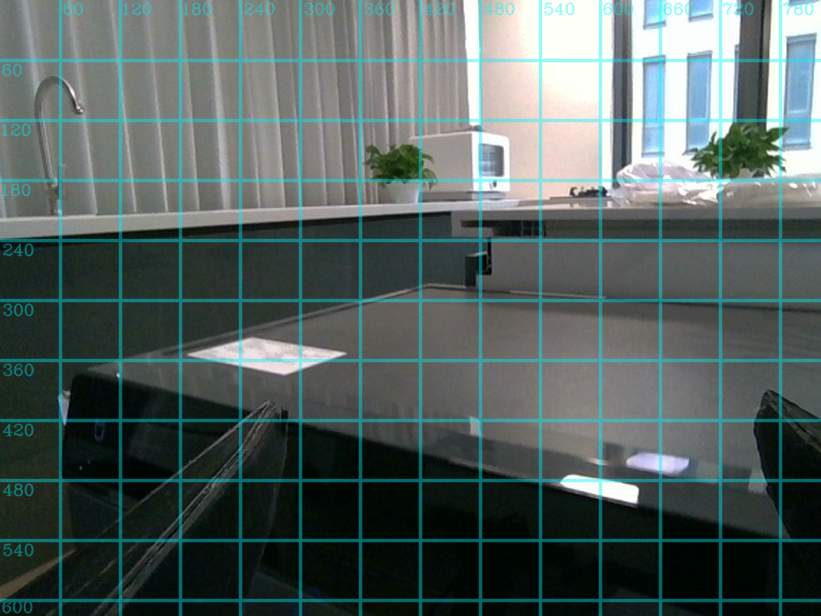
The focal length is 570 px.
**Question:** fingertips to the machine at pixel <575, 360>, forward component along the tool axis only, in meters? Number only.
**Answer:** 0.307

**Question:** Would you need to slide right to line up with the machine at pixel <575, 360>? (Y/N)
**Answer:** Y

